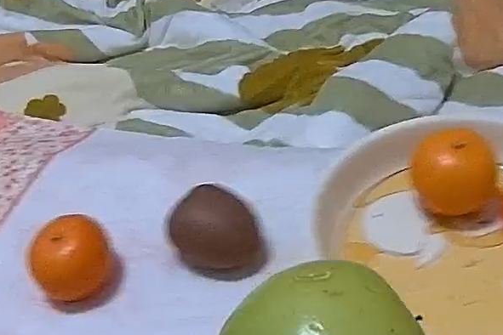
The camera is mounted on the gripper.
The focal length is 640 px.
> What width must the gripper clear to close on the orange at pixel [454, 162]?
5.5 cm
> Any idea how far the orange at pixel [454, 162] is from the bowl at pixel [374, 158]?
6.8 cm
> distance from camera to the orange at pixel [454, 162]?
38.7 cm
